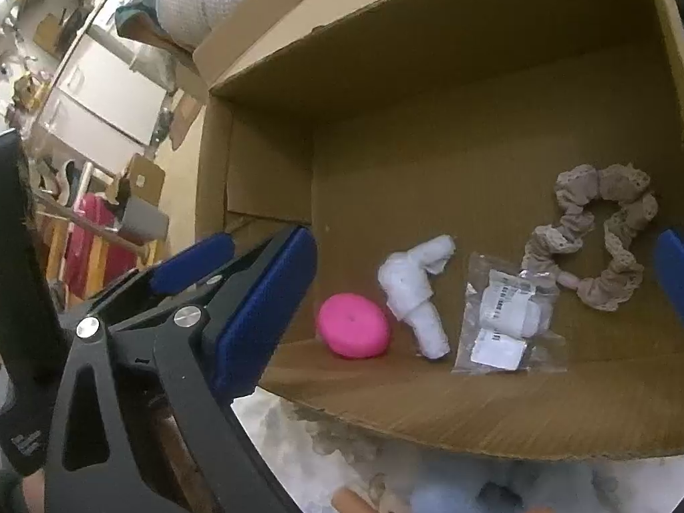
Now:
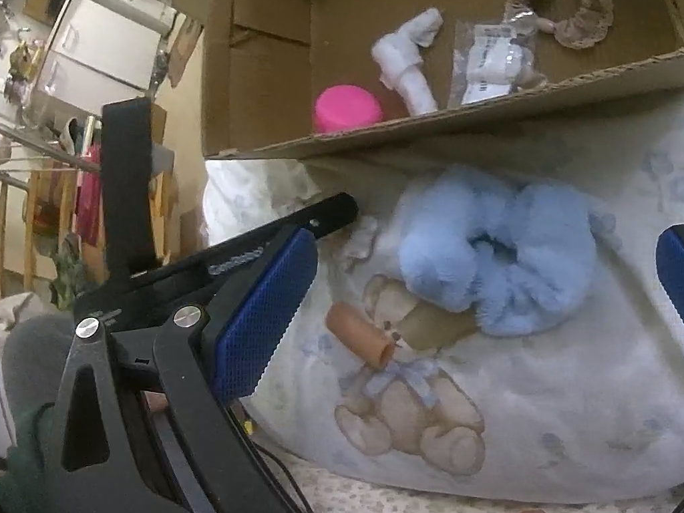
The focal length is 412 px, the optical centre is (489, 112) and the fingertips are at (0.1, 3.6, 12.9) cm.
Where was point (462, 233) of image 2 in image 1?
[471, 501]
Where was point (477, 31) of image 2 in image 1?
[494, 276]
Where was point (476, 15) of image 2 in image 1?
[493, 250]
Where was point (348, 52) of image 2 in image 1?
[350, 247]
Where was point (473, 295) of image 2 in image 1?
out of view
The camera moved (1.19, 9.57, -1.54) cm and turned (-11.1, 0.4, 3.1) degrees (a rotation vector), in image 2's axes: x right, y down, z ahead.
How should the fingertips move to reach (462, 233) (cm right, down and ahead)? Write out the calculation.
Match in image 1: (471, 501)
Lens distortion: too large to triangulate
Estimated depth ≈ 17.6 cm
Right of the camera = (x − centre x) × depth / focal length = (462 − 489) × 17.6 / 412 = -1.2 cm
Down from the camera = (y − centre y) × depth / focal length = (233 − 112) × 17.6 / 412 = 5.2 cm
Offset = (right, down, depth) − fingertips = (-1.2, 5.2, 17.6) − (0.1, 3.6, 12.9) = (-1.3, 1.6, 4.7) cm
Would the fingertips close on that exact spot? no
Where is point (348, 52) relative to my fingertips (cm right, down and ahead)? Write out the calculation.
Match in image 1: (350, 247)
Lens distortion: too large to triangulate
Estimated depth ≈ 30.5 cm
Right of the camera ≈ -11.0 cm
Down from the camera ≈ -4.7 cm
Offset = (right, down, depth) − fingertips = (-11.0, -4.7, 30.5) − (0.1, 3.6, 12.9) = (-11.1, -8.3, 17.6) cm
Would the fingertips close on that exact spot? no
